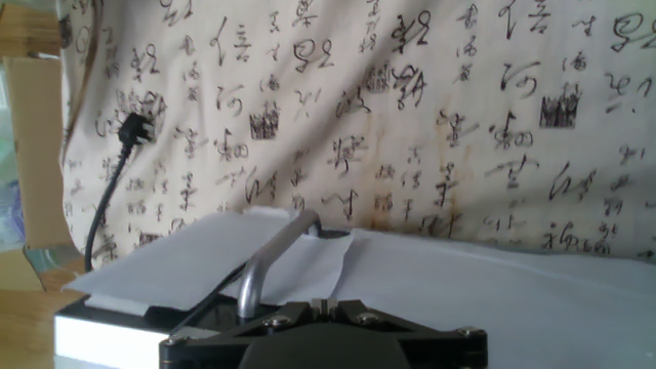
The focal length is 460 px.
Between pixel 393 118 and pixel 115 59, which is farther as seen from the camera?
pixel 115 59

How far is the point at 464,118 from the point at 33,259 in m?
1.10

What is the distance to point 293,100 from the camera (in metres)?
0.48

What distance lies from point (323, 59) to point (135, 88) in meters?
0.22

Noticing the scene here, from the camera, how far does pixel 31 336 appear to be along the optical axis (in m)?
1.64

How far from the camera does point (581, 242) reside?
0.44m

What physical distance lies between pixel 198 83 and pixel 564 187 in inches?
15.05

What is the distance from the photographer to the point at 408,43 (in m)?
0.45

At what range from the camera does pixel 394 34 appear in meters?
0.44

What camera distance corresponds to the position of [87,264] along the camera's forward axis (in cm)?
52.9

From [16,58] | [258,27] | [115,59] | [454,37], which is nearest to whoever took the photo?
[454,37]

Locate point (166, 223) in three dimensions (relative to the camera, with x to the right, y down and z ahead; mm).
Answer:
(-191, 51, 538)

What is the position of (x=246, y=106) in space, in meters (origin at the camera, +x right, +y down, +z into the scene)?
(-0.090, -0.078, 0.491)

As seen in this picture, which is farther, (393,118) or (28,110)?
(28,110)

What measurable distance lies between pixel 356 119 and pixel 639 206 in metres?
0.27

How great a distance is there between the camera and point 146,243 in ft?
1.80

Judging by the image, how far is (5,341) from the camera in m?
1.68

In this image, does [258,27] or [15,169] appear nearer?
[258,27]

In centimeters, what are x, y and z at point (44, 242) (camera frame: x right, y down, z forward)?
(-65.9, 14.4, 106.9)

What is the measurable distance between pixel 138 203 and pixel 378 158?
28.2 centimetres

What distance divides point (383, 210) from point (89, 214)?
342 mm

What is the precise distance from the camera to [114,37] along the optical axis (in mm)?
500

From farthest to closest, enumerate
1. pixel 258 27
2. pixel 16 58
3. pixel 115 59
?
pixel 16 58
pixel 115 59
pixel 258 27
